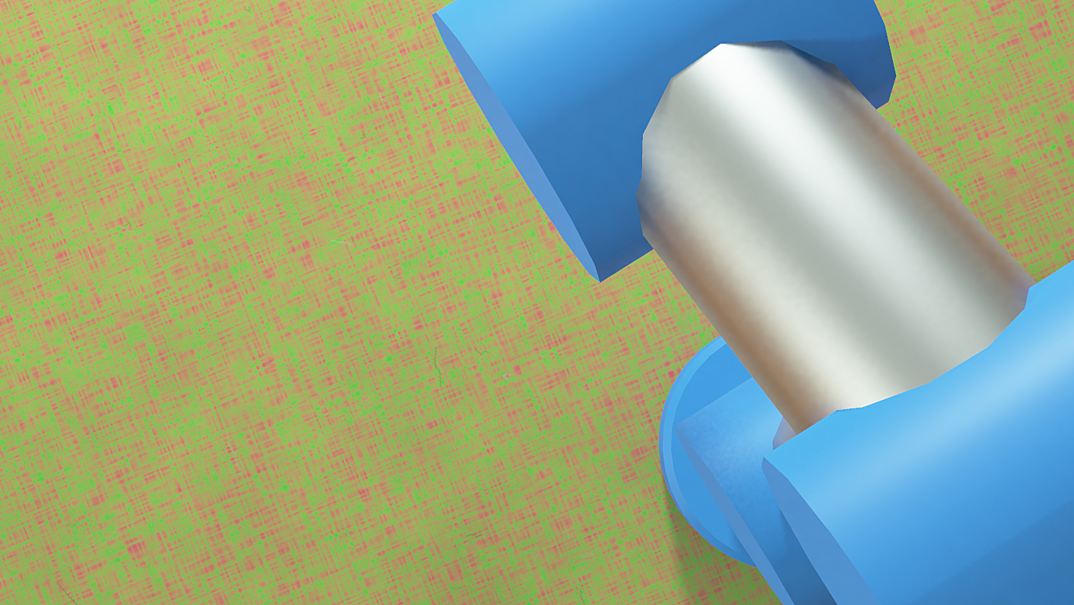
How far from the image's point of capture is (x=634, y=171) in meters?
0.450

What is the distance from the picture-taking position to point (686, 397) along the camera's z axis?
2.625 ft

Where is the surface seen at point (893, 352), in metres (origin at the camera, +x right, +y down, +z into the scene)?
(0.090, 0.012, 0.393)

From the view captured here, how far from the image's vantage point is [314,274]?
0.838m

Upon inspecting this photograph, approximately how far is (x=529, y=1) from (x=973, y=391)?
17.1 cm

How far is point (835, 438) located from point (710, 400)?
1.355ft

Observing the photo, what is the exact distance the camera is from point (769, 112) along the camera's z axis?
1.410 feet

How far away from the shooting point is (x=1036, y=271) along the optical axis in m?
0.839

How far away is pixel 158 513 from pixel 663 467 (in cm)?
27.1

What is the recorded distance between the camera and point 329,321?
2.746 ft

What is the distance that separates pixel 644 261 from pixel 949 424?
0.471m

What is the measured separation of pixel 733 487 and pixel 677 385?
0.196 meters

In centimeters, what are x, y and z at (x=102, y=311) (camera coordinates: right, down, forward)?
(-23.4, 0.5, 83.7)

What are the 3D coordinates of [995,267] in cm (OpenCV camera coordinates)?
(11.9, -0.9, 40.5)

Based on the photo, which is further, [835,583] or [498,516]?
[498,516]

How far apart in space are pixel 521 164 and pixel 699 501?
336 millimetres

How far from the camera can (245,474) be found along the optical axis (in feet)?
2.732

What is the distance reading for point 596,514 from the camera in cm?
83.2

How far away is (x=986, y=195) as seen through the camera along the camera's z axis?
84.1 cm

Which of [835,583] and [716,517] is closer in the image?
[835,583]
